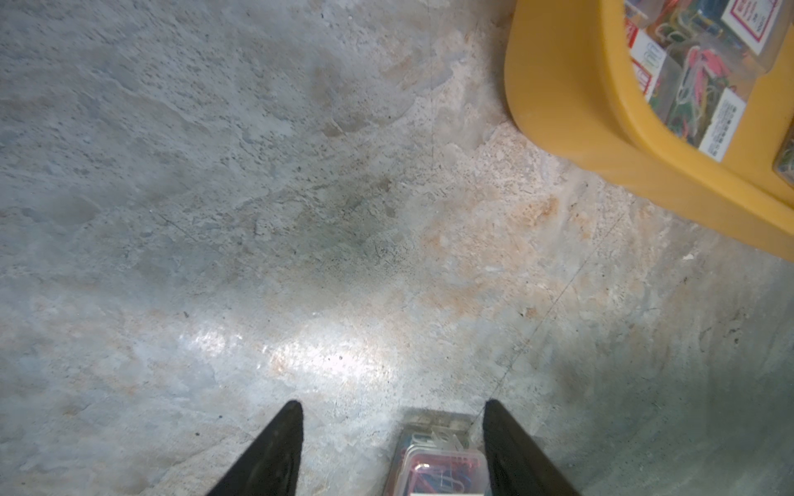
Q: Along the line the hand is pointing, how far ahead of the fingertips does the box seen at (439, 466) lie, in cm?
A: 3.0
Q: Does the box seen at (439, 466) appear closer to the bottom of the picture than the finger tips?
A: yes
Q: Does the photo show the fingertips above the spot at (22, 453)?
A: yes
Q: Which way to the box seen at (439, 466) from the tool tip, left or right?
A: right
